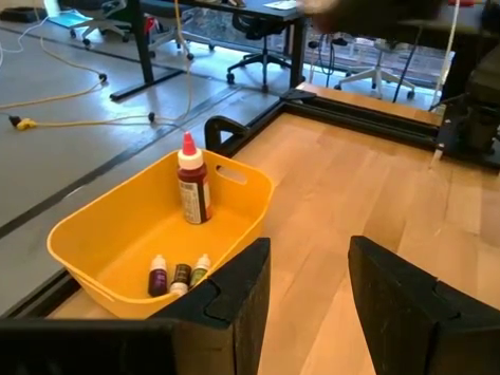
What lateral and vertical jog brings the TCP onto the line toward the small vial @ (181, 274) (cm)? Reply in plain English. The horizontal and vertical correction to target the small vial @ (181, 274) is 11.7 cm left and 14.7 cm down.
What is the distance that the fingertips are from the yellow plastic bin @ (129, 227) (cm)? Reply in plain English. The Euclidean distance from the gripper fingertips to the yellow plastic bin @ (129, 227) is 33.6 cm.
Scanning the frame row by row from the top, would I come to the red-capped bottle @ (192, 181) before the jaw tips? Yes.
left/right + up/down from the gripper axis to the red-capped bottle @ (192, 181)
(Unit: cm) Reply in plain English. To line the gripper up with the red-capped bottle @ (192, 181) in its own frame, it should move 11.5 cm left and 6.8 cm down.
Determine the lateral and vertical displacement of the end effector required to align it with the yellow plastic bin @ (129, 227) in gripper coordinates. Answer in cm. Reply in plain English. Aligning the claw with the yellow plastic bin @ (129, 227) in the end effector's frame takes 18.5 cm left and 11.5 cm down.
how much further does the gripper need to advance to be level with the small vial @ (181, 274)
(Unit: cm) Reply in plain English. The small vial @ (181, 274) lies ahead of the gripper tips, along the gripper axis, by 21.1 cm.
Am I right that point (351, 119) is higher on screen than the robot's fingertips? Yes.
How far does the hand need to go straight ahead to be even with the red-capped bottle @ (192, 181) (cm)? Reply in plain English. In the pointing direction, the distance still to close between the jaws and the red-capped bottle @ (192, 181) is 28.3 cm.
